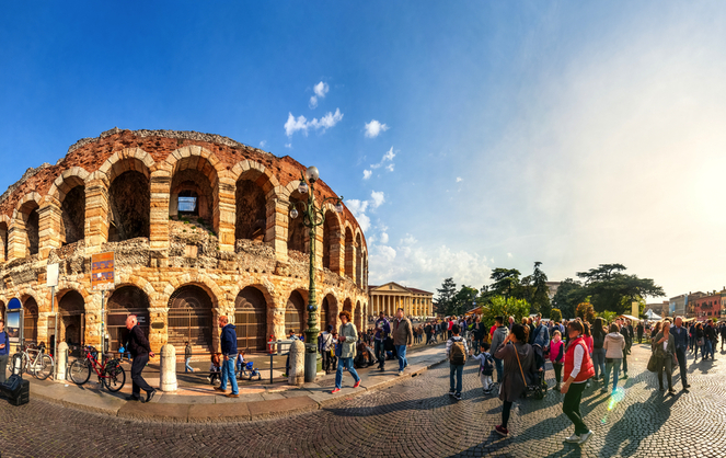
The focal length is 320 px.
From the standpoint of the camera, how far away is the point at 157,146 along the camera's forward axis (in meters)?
13.8

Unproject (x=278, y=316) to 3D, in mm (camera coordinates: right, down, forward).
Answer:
(-3855, 3966, 14428)

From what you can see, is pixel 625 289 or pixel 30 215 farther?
pixel 625 289

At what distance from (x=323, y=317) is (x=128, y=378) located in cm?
1074

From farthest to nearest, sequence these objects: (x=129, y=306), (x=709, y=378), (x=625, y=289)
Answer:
(x=625, y=289) > (x=129, y=306) > (x=709, y=378)

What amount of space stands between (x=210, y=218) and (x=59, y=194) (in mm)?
6466

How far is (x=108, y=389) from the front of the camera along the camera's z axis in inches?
288

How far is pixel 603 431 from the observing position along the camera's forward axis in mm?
5261

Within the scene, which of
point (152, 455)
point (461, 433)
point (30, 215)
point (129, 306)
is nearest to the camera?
point (152, 455)

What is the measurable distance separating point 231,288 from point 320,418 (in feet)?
29.6

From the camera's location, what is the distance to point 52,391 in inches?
283

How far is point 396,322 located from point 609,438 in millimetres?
5587

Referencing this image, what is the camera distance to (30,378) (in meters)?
8.56

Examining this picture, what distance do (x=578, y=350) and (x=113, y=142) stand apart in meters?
17.6

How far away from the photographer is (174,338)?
41.8 feet

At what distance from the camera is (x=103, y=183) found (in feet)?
44.1

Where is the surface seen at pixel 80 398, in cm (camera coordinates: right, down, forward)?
(-609, 365, 666)

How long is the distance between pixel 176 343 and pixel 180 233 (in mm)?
4458

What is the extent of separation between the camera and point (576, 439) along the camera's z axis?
459 cm

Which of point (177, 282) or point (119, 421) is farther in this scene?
point (177, 282)

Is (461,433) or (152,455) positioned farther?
(461,433)

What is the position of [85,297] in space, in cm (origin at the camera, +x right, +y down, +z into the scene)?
(-1107, 275, 1246)

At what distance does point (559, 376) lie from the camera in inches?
323
